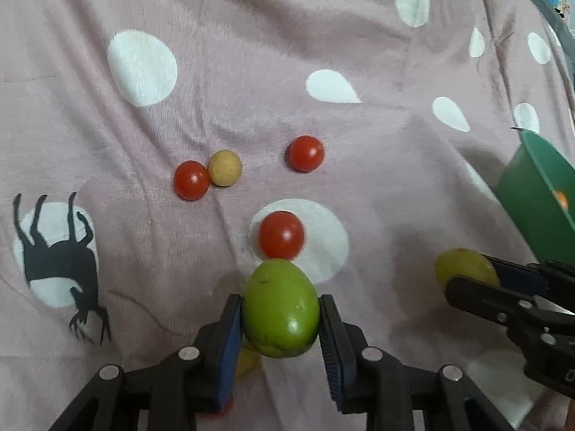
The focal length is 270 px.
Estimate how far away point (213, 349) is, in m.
0.078
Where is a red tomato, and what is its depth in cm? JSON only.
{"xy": [281, 234], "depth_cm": 15.7}
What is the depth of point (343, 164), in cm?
22.5
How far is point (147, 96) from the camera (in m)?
0.167
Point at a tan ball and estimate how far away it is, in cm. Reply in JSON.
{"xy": [225, 164], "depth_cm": 19.0}
